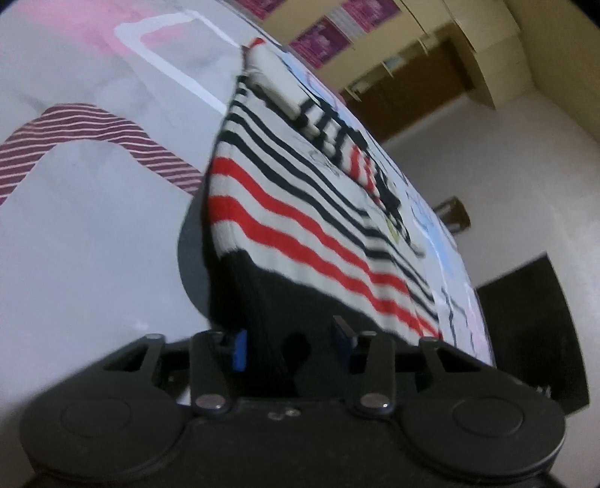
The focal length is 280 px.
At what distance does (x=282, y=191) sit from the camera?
0.219 metres

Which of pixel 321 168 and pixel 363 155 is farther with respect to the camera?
pixel 363 155

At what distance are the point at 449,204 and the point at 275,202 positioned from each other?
277.5 centimetres

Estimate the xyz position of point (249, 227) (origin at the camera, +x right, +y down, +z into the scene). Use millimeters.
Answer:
(-28, -17, 170)

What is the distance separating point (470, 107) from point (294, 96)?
3597 millimetres

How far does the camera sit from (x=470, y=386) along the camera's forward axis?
5.8 cm

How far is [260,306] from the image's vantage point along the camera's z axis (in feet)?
0.442

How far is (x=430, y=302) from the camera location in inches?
16.74

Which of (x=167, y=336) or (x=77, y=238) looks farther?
(x=167, y=336)

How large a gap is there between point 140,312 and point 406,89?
3.610 metres

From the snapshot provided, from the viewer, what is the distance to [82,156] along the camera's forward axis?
99 mm

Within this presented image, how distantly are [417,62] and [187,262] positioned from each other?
351.9cm

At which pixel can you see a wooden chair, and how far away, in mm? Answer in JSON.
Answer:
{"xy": [452, 214], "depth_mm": 2393}

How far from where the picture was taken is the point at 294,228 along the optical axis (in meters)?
0.211

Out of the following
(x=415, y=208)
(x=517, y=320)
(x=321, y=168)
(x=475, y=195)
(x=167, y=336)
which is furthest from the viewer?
(x=475, y=195)

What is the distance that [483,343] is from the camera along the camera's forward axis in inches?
31.80

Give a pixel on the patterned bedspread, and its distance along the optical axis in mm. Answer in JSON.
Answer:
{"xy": [93, 225], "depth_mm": 96}

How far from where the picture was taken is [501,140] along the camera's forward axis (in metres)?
2.187

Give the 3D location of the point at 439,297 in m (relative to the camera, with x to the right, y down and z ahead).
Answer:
(0.291, 0.085, 0.505)

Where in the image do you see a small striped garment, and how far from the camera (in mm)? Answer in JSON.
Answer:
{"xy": [300, 195], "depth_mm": 239}
